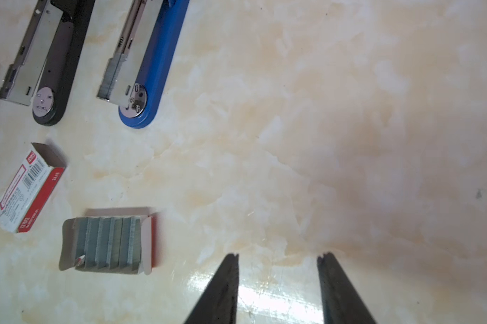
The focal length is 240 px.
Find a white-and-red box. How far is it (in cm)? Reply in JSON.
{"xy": [40, 170], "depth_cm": 21.9}
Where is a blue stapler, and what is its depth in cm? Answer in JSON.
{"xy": [137, 70], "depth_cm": 19.2}
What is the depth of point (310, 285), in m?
0.151
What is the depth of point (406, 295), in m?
0.136
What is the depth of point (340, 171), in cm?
15.6
